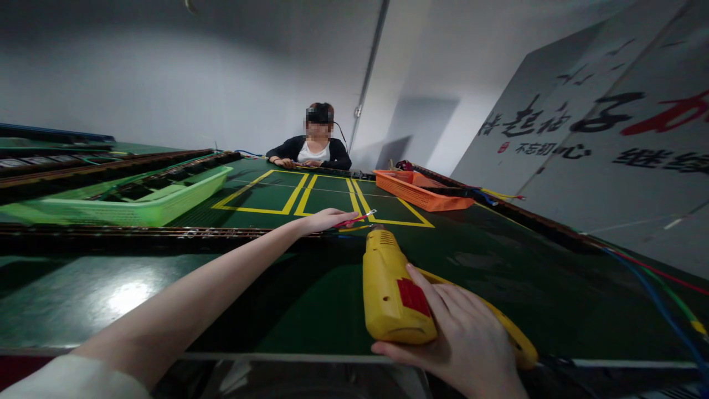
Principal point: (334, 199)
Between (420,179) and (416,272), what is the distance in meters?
0.83

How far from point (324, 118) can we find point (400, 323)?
4.381 ft

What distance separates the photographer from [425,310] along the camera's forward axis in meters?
0.18

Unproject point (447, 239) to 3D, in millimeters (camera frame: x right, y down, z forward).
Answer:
(284, 134, 448)

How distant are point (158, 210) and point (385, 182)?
2.417 ft

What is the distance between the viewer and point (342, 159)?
1273 mm

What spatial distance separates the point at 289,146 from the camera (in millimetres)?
1223

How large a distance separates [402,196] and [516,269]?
421 mm

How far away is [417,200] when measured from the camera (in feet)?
2.18

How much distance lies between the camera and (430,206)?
619 mm

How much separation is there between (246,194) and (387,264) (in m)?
0.51

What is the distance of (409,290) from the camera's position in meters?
0.20

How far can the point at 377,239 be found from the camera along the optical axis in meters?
0.31

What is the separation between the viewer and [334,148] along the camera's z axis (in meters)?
1.28

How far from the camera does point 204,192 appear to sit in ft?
1.49

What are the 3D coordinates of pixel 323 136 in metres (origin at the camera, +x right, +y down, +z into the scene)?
(-0.080, -0.585, 1.229)

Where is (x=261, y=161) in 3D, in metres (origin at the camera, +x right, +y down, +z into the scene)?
(-0.519, -0.362, 1.257)
